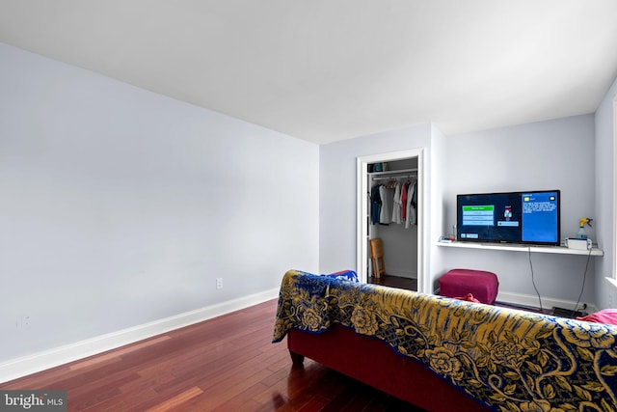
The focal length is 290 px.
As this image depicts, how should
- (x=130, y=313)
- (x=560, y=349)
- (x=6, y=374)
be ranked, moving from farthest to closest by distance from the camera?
(x=130, y=313) > (x=6, y=374) > (x=560, y=349)

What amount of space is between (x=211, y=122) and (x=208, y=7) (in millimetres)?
1798

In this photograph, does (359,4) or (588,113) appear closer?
(359,4)

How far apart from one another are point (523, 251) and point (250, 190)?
3595mm

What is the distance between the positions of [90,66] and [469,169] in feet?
14.9

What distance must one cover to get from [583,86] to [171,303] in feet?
14.8

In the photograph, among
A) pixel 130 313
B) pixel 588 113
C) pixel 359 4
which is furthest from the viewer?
pixel 588 113

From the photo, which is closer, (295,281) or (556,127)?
(295,281)

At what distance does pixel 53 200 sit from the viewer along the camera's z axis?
7.60 ft

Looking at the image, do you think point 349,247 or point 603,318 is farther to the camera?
point 349,247

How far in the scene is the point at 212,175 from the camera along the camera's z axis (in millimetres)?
3408

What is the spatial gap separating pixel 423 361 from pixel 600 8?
221cm

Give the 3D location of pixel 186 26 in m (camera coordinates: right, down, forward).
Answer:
(-0.79, -1.16, 1.89)

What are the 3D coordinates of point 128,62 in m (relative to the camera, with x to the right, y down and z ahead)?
(-1.44, -1.15, 2.34)

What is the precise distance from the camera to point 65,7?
5.64ft

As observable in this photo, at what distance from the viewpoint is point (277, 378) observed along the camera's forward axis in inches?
83.3

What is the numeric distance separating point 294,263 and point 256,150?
5.93ft

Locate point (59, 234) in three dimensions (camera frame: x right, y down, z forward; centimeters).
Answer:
(-200, 23, 234)

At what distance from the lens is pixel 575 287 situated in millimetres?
3514

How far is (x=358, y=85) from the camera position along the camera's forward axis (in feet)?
8.89

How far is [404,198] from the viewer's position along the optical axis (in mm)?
5000

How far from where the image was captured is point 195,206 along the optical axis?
324cm

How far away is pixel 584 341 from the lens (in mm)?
1126
